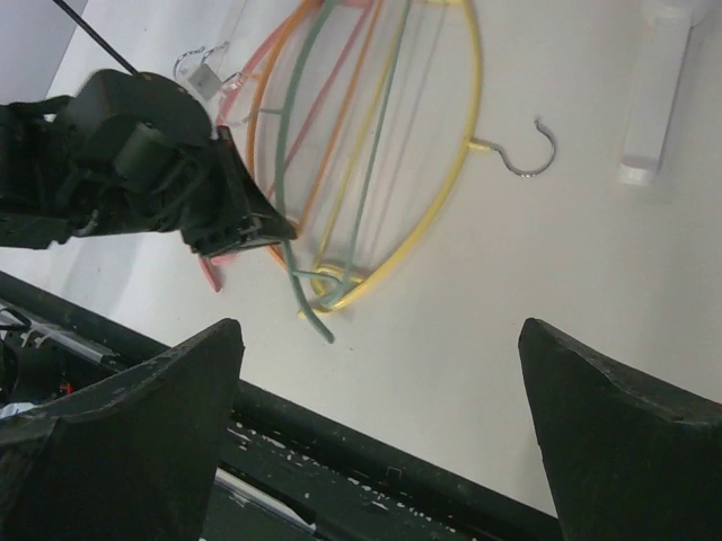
From the lens, the point at (386, 258) is about 48 centimetres away.
In this photo, of the point at (566, 278) and the point at (155, 147), the more distant one is the point at (566, 278).
From the camera, the point at (45, 296) is more distant than the point at (293, 187) by 11 centimetres.
From where the picture was taken, the point at (503, 96) is about 46 centimetres away.
Along the camera's viewing axis, the point at (653, 92) is 40 centimetres out.
Measured point to point, the point at (386, 258) and the point at (653, 92) are 27 centimetres apart.
The 3D distance between the point at (503, 96) and the point at (566, 278) comes to 19 centimetres.
